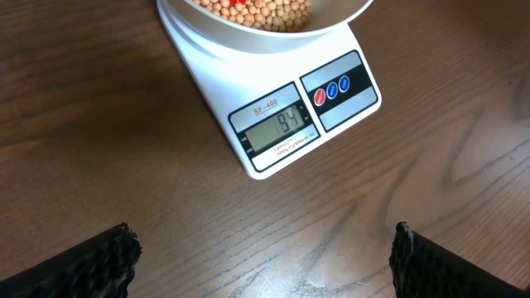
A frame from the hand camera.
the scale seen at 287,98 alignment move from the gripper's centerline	right: 2cm; up: 1cm
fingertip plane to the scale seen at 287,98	16cm
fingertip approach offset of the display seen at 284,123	15cm
